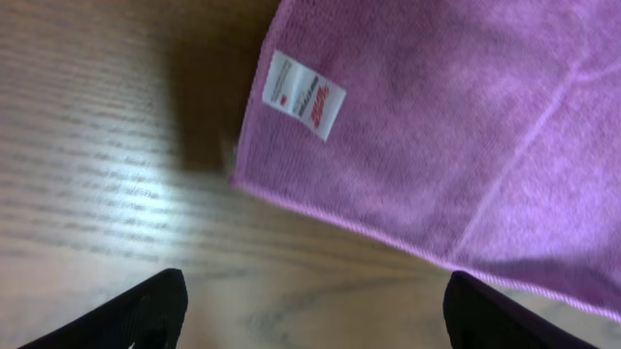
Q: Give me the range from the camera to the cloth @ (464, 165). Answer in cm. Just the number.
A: 16.9
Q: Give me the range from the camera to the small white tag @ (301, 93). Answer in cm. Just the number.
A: 13.2
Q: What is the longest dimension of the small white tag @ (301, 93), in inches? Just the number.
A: 1.3
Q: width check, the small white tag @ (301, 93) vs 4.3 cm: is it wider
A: no
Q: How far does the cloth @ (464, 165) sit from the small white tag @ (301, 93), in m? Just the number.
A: 0.098
